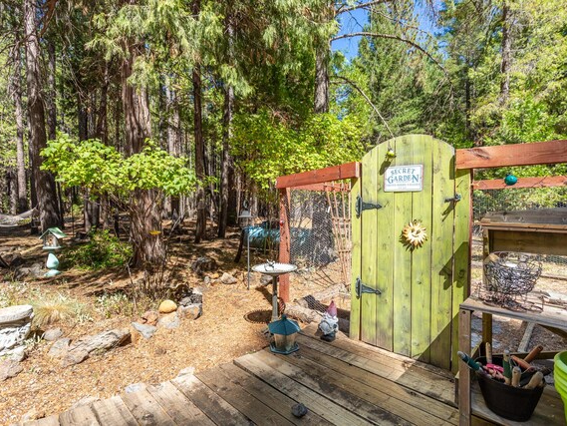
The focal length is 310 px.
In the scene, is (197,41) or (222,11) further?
(222,11)

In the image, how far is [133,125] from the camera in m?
5.45

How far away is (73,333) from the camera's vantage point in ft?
12.9

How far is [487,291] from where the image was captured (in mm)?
1911

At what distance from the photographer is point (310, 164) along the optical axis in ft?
19.0

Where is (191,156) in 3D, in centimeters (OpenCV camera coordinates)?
(-694, -430, 2336)

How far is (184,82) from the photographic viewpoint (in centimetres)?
1163

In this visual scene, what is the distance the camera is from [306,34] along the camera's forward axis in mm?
5244

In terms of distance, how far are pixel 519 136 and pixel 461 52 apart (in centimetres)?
751

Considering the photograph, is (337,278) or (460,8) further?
(460,8)

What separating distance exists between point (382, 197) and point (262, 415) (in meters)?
2.10

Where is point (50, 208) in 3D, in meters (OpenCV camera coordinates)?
(-6.76, -0.14, 8.92)

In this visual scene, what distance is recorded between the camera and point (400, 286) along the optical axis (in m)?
2.89

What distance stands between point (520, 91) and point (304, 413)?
990 centimetres

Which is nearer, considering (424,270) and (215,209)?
(424,270)

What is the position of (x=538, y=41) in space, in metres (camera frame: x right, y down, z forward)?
(7.23, -4.86, 8.79)

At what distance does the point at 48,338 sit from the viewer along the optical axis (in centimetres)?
374

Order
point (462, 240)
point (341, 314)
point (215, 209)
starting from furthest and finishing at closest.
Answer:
point (215, 209) > point (341, 314) > point (462, 240)

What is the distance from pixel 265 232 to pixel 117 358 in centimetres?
473

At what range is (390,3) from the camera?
6906 millimetres

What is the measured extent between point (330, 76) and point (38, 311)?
7.80 m

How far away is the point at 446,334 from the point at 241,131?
206 inches

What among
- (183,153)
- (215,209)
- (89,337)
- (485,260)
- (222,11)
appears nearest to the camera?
(485,260)
